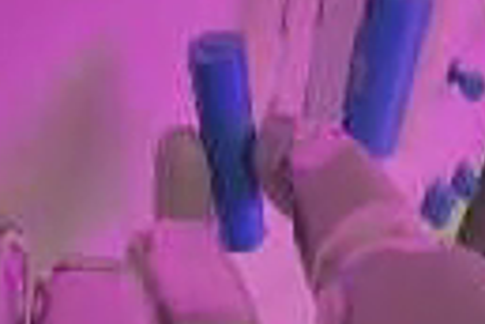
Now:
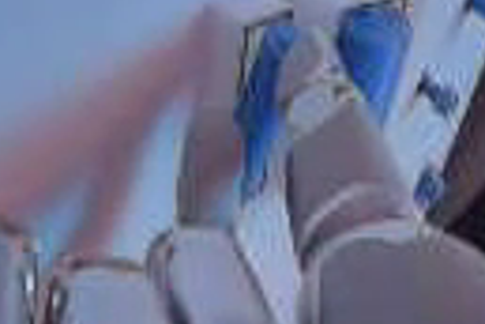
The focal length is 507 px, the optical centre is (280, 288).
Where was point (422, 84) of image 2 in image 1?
[453, 71]
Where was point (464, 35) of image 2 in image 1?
out of view
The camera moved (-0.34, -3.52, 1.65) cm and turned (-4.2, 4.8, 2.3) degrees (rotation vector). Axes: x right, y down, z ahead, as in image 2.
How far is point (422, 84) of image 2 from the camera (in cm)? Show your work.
In image 1: (453, 71)
Lens distortion: too large to triangulate
Estimated depth ≈ 24.4 cm
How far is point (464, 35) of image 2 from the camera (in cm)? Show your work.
In image 1: out of view, so can't triangulate
Estimated depth ≈ 27.0 cm
